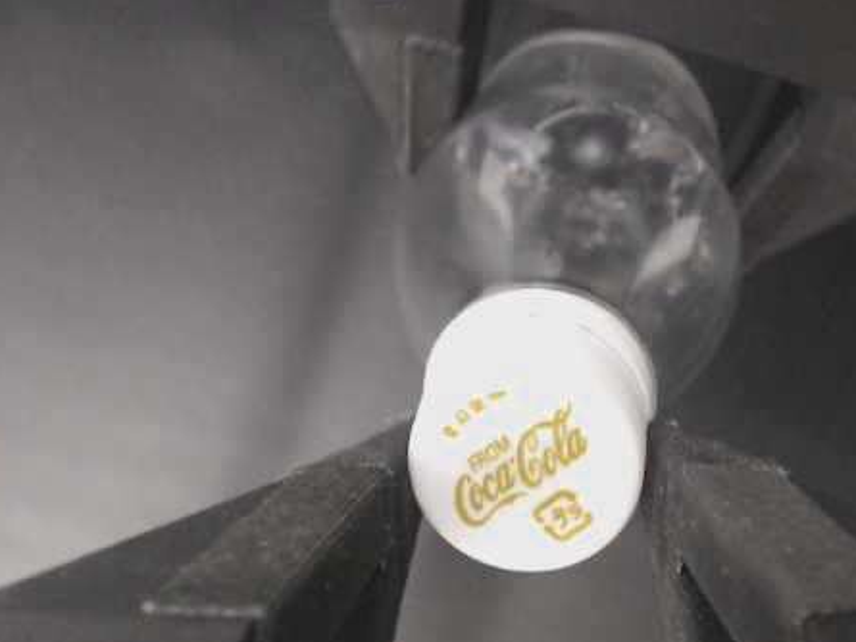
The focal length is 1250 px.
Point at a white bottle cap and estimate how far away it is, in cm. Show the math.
Location: (529, 452)
Endpoints: (514, 569), (545, 286)
Size in the image = √((545 - 514)² + (569 - 286)²) = 285 px
Physical size ≈ 3.4 cm
Distance from the camera = focal length · physical size / size in the image = 1250 · 3.4 / 285 = 14.9 cm
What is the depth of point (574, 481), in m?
0.140
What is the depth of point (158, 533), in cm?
10.8
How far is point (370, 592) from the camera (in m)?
0.134
